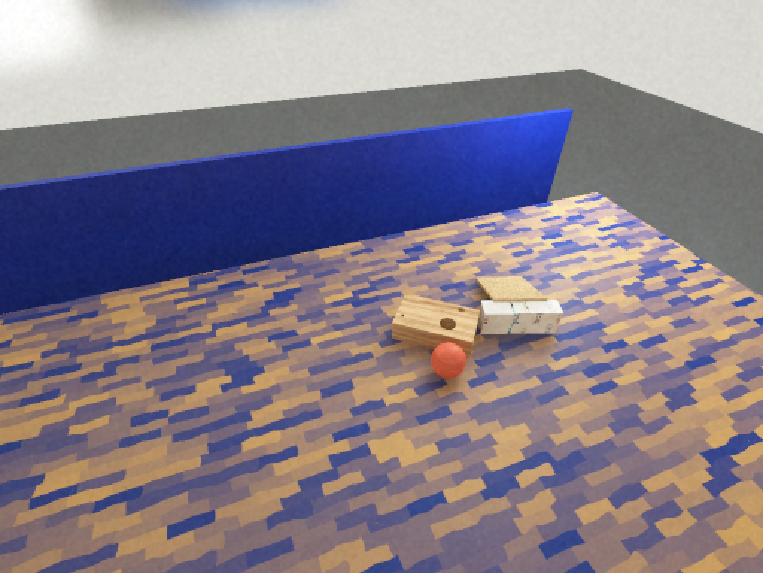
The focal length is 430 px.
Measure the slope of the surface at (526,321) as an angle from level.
Approximately 89 deg
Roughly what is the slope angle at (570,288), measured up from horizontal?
Approximately 0 deg
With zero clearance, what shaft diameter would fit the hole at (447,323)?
Approximately 3 centimeters
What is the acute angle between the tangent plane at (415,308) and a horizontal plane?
Approximately 0 deg
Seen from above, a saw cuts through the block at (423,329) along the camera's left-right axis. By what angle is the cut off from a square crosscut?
Approximately 72 deg
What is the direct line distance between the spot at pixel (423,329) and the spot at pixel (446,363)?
Approximately 9 centimeters
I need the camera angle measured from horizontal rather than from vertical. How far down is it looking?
Approximately 40 deg
